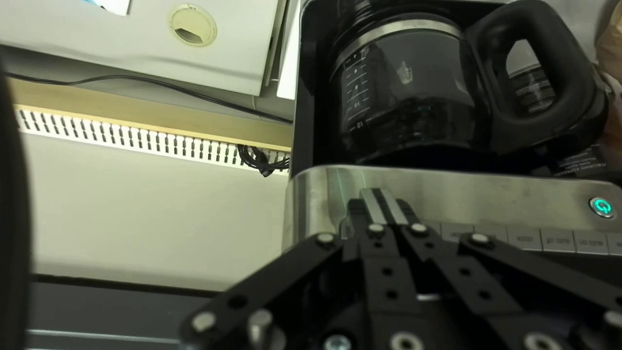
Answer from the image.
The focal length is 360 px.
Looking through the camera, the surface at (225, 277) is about 0.51 m away.
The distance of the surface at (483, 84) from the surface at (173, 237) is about 0.45 m.
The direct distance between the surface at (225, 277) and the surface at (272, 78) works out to 0.35 m.
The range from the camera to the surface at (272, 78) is 0.63 m.
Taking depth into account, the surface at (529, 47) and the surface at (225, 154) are 0.42 m apart.
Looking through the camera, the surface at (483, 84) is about 0.28 m away.
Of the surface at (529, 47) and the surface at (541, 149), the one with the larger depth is the surface at (529, 47).
